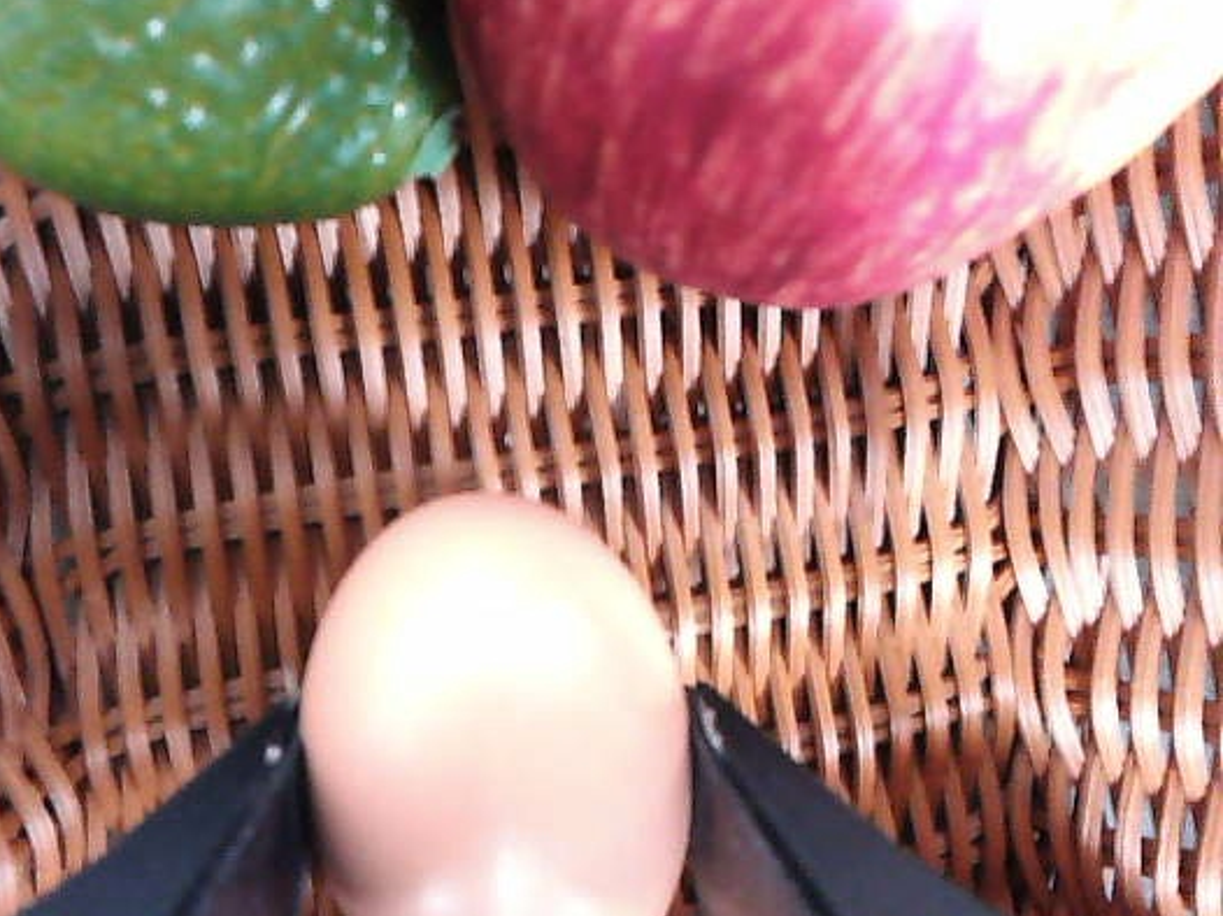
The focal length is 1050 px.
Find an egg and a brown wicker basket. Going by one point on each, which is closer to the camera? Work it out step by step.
Egg: pixel (491, 712), depth ≈ 9.9 cm
Brown wicker basket: pixel (73, 456), depth ≈ 13.5 cm
Comparison: 9.9 < 13.5
Closer: egg
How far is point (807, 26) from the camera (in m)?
0.07
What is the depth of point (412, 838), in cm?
9.9
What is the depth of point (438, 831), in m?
0.10
